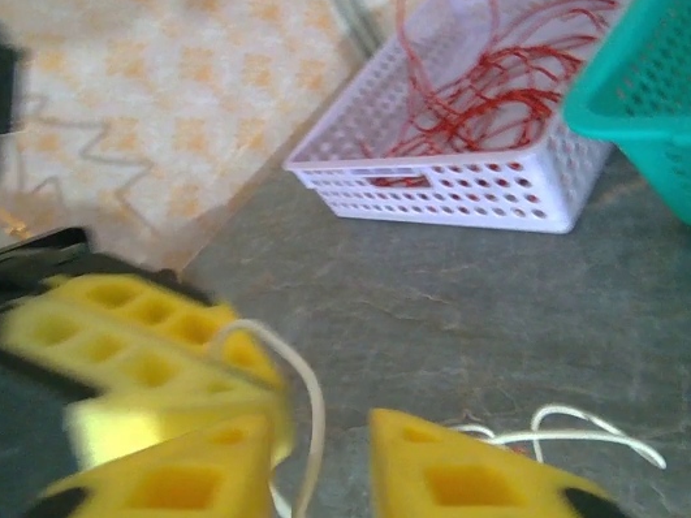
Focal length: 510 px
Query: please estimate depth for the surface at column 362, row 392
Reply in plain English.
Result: Roughly 13.9 in from the viewpoint.
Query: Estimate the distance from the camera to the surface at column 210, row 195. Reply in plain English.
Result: Approximately 28.9 in.
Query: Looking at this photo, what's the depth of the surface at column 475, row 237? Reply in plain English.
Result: Maybe 15.6 in.
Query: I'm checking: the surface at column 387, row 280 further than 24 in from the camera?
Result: no
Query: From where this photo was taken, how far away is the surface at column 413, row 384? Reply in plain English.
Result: Depth: 13.2 in.
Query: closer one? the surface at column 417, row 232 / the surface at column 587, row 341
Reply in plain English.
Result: The surface at column 587, row 341, it seems.
